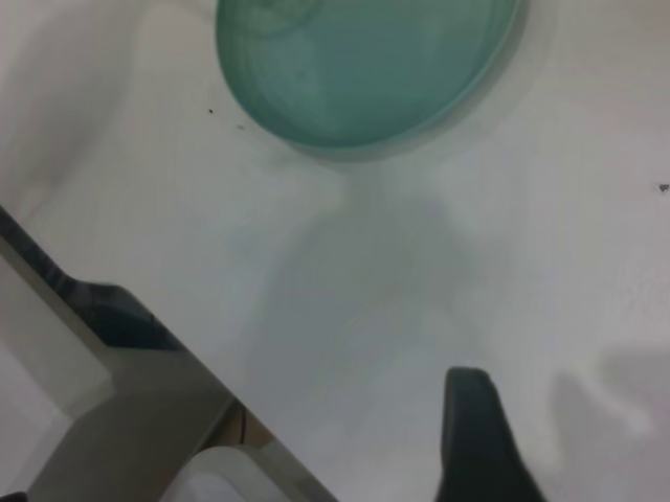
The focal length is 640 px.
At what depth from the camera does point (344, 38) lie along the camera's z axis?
0.414 m

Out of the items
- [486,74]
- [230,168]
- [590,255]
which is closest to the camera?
[590,255]

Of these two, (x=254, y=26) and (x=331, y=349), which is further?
(x=254, y=26)

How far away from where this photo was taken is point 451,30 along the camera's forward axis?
38.5 cm

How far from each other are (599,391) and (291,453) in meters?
0.179

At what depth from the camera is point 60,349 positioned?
88.6 centimetres

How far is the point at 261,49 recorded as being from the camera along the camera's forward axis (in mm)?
432

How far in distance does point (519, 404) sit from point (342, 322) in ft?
0.358

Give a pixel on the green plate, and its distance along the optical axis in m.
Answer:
[366,63], 0.404 m

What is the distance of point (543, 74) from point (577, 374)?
0.168m

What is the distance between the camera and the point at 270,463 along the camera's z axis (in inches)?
27.26

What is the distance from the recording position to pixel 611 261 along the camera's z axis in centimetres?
33.1

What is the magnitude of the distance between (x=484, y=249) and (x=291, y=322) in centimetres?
12.5

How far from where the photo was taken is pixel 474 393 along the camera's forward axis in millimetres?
111

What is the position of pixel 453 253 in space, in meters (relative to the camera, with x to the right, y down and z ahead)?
(0.071, -0.002, 0.363)

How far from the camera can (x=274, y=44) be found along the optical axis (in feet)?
1.413

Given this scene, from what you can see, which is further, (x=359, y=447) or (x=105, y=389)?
(x=105, y=389)

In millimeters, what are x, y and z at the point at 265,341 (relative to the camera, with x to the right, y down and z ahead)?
(-40, 53, 399)
